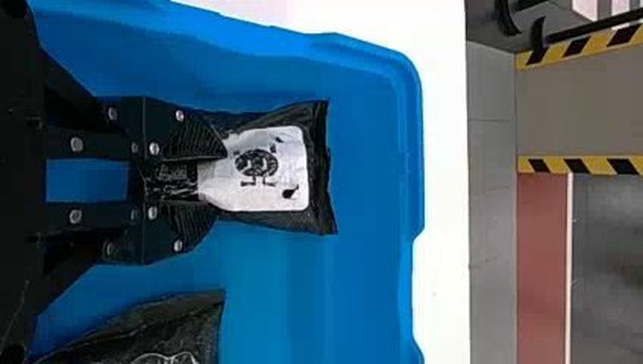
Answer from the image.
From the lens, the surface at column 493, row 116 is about 177.8 cm away.
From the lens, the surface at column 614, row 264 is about 303.2 cm away.
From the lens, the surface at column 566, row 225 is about 242.0 cm away.
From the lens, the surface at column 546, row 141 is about 189.7 cm away.
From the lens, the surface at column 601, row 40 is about 166.2 cm away.
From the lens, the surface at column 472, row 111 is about 166.5 cm away.
